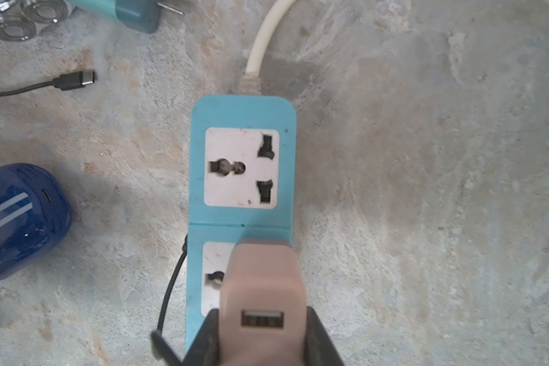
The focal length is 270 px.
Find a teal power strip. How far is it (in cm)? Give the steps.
Pixel: (243, 127)
Opposite edges: (189, 221), (292, 224)
Size in the image = sqrt((292 - 189)^2 + (224 - 221)^2) = 103 px
Actual size: about 4.5 cm
Distance from the camera = focal length * actual size / size in the image = 270 * 4.5 / 103 = 11.8 cm
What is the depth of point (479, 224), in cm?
15.0
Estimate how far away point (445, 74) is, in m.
0.14
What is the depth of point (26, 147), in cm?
17.9
